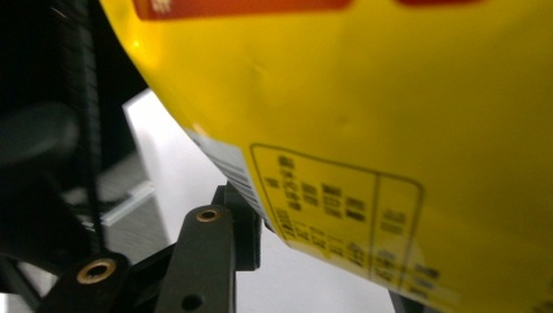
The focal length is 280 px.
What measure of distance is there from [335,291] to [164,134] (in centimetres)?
25.1

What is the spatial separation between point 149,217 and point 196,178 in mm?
1063

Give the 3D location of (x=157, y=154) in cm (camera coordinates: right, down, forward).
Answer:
(-12.9, -0.3, 30.8)

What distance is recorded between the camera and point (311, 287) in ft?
0.56

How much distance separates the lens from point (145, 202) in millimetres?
1246

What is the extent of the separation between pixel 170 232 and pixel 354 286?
15.3 centimetres

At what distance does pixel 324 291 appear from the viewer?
0.17 meters

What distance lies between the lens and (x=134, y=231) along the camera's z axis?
3.853 feet

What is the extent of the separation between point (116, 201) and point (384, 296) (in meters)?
1.37

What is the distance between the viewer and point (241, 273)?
194 mm

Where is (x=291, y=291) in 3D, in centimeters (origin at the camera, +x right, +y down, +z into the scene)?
(1.0, 8.3, 17.5)

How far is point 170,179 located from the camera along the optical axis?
0.28 metres

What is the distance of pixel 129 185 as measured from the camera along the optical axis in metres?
1.30

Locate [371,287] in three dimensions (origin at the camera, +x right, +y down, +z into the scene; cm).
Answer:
(5.5, 7.5, 16.1)

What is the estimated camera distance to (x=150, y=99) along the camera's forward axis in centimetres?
38.6

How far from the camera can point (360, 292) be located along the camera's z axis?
0.16 metres
